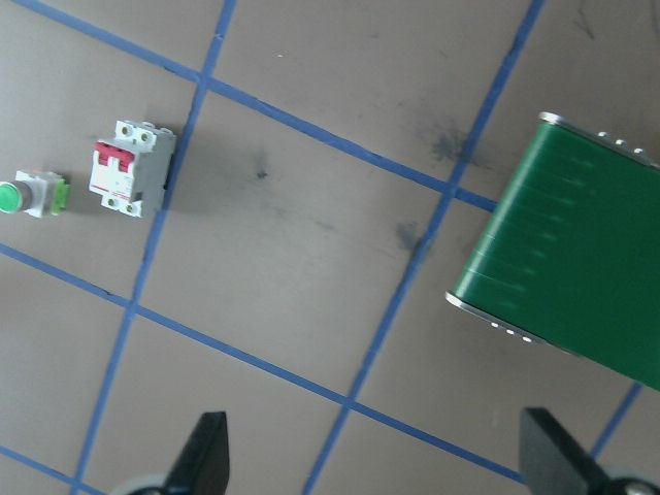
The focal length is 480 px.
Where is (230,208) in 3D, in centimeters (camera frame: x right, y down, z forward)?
(-10.1, -3.4, 45.8)

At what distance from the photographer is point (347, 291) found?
46.4 cm

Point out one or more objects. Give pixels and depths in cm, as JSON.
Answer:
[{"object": "button", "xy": [32, 195], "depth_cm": 43.1}]

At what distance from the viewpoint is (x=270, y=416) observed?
0.503 m

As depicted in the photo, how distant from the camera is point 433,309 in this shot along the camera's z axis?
459mm

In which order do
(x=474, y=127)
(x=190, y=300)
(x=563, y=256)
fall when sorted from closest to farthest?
(x=563, y=256), (x=474, y=127), (x=190, y=300)

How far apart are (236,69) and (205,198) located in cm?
12.2

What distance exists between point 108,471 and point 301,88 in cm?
47.4

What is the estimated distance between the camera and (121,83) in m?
0.442

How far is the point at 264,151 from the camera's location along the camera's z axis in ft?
1.452

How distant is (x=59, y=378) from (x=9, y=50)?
33.9 cm

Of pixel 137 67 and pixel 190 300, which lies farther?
pixel 190 300

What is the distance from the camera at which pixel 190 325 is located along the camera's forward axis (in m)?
0.490

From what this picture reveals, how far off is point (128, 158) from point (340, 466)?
37.3 cm

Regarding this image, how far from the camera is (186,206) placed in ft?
1.514

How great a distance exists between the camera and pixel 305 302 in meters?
0.471

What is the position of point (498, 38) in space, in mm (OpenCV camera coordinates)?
(137, -174, 401)

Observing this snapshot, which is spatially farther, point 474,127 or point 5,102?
point 5,102
